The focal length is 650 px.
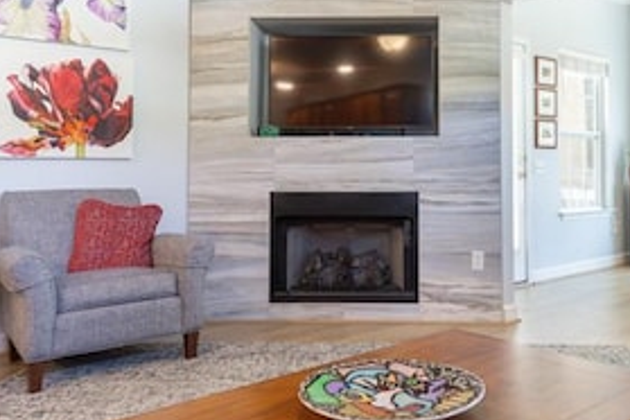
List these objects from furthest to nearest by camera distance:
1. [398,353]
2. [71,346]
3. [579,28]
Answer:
[579,28]
[71,346]
[398,353]

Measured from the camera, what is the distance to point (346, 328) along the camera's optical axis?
4.03m

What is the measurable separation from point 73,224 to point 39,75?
33.0 inches

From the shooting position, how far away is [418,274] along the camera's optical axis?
416 cm

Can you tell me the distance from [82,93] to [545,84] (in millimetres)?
3670

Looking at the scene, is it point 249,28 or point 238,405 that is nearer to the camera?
point 238,405

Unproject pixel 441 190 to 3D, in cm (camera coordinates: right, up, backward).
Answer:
(82, 13, -412)

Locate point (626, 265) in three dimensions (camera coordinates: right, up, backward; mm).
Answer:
(3030, -530, -6091)

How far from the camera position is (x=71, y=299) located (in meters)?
3.11

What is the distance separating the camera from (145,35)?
13.2 feet

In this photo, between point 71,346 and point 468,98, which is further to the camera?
point 468,98

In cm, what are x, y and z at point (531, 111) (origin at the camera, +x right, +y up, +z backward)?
(185, 84, -529)

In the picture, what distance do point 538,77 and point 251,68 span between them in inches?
101

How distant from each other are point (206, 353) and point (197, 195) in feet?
3.60

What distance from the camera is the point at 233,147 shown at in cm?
424

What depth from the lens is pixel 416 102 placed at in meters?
4.13

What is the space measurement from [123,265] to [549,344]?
2320 mm

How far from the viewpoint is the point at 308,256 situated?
172 inches

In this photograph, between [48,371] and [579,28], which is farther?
[579,28]

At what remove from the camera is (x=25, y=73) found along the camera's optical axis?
11.9 feet

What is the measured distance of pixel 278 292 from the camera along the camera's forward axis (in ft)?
14.1

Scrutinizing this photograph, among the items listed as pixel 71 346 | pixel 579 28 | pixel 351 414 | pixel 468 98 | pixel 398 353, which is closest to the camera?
pixel 351 414

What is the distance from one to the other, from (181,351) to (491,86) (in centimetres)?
239
